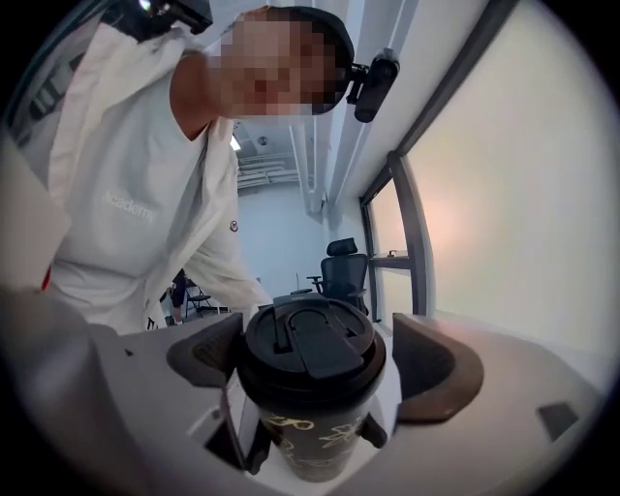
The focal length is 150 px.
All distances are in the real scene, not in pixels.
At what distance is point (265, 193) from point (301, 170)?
71.79 inches

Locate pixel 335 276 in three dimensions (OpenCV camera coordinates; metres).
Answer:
(0.253, 0.335, 1.522)

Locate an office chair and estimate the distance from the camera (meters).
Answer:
(344, 263), 1.486 meters

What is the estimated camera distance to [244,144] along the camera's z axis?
2138 mm

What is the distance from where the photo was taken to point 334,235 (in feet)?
8.485

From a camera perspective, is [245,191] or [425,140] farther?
[245,191]

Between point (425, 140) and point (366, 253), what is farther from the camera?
point (366, 253)

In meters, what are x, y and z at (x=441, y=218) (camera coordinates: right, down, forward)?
(0.824, -0.169, 0.748)

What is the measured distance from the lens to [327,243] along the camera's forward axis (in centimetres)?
259.4

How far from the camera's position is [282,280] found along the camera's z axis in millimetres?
2993

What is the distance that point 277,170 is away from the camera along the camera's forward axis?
8.750 ft

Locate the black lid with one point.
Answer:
(312, 350)

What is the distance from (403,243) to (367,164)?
80.5 centimetres

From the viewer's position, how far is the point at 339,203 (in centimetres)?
221.1

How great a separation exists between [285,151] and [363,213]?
1821 millimetres

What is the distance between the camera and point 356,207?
6.560ft

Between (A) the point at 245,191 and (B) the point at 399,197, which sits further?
(A) the point at 245,191

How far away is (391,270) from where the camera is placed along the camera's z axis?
139.5cm

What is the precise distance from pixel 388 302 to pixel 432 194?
3.973 ft
